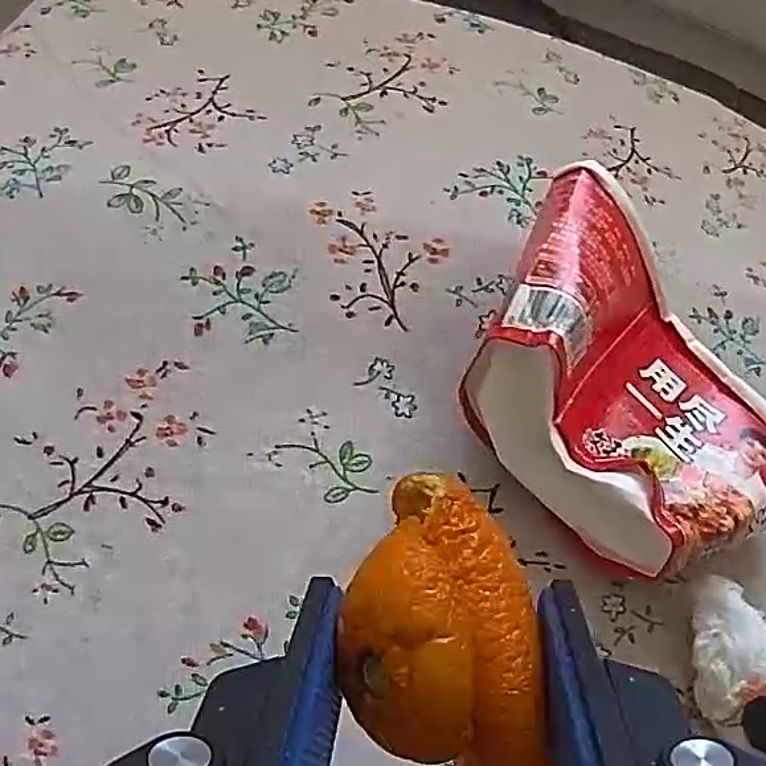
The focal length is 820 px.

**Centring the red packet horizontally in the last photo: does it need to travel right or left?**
Left

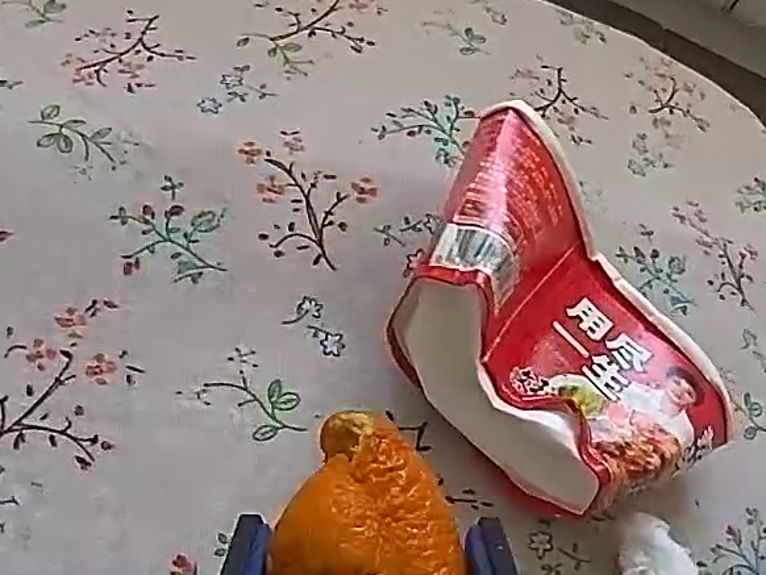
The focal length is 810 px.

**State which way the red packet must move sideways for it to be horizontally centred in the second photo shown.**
Left

